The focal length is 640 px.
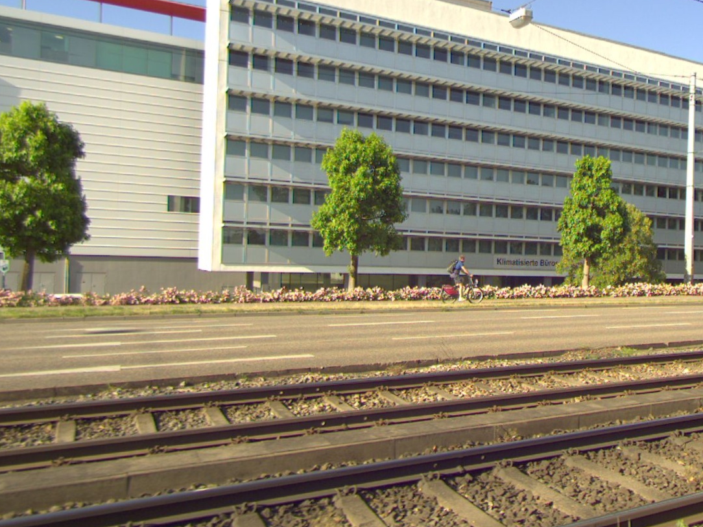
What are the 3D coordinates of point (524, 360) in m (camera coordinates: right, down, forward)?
(2.63, 1.42, 9.43)

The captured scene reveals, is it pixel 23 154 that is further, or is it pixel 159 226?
pixel 159 226

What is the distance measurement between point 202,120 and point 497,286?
37.2 metres

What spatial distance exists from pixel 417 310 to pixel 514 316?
330 cm

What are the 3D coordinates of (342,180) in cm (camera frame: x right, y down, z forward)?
(-32, -328, 2649)

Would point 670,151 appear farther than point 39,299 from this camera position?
Yes

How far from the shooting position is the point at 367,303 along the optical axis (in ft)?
71.7

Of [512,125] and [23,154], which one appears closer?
[23,154]

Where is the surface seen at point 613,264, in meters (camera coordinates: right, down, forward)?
(19.79, 0.08, 45.98)

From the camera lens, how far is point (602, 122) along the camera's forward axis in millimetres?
65457

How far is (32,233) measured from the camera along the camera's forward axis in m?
24.6

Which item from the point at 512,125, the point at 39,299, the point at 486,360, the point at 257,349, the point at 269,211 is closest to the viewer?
the point at 486,360

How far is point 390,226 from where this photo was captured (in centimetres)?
2813

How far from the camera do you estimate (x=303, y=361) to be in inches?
400

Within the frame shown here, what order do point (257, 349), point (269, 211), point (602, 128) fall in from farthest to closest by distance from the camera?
point (602, 128)
point (269, 211)
point (257, 349)

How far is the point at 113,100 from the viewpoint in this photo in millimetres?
65618

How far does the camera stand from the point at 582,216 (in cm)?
2933

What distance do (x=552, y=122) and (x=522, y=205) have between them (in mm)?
9225

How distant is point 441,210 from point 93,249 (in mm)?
33453

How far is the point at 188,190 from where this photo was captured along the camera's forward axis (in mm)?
68060

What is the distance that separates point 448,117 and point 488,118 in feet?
16.2

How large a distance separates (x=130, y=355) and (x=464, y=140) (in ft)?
172

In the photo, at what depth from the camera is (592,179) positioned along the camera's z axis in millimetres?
30007
